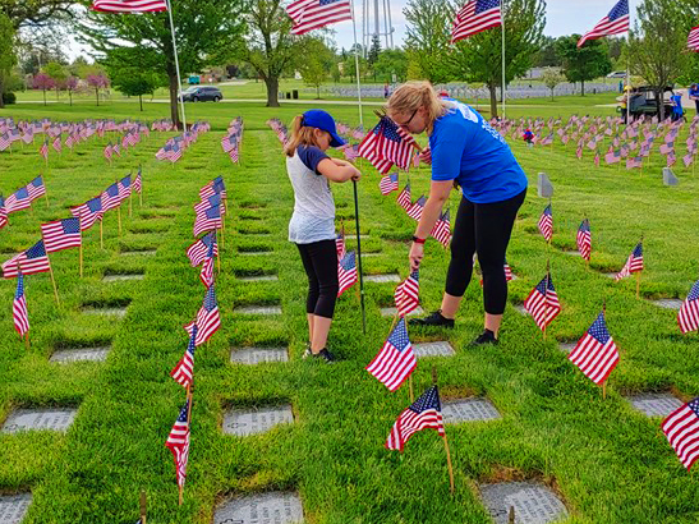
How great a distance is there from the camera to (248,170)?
567 inches

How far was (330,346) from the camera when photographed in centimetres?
479

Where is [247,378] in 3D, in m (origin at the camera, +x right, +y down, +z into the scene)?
(-0.59, 0.68, 4.29)

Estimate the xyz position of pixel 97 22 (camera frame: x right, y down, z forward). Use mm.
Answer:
(-9139, -8755, 26851)

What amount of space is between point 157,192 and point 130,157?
5.65 m

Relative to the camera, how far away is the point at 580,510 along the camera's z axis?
2922 millimetres

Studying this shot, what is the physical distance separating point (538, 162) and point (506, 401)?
12.6 metres

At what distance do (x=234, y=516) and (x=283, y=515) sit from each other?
198 millimetres

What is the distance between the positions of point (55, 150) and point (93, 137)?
450cm

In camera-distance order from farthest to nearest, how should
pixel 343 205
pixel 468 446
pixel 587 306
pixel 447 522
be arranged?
pixel 343 205 > pixel 587 306 > pixel 468 446 > pixel 447 522

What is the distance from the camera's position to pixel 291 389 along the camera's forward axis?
13.6 ft

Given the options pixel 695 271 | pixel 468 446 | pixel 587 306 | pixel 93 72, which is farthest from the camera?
pixel 93 72

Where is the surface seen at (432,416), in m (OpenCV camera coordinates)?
(0.34, 0.63, 2.92)

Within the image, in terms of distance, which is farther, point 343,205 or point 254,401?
point 343,205

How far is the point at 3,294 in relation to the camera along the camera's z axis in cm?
601

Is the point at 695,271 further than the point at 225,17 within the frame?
No

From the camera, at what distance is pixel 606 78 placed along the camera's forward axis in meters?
75.3

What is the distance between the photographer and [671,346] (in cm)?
456

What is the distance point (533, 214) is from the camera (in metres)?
9.30

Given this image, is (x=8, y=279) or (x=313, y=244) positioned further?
(x=8, y=279)

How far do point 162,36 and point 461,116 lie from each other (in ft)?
78.8

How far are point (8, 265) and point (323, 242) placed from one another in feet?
8.71

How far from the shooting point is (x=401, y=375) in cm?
355
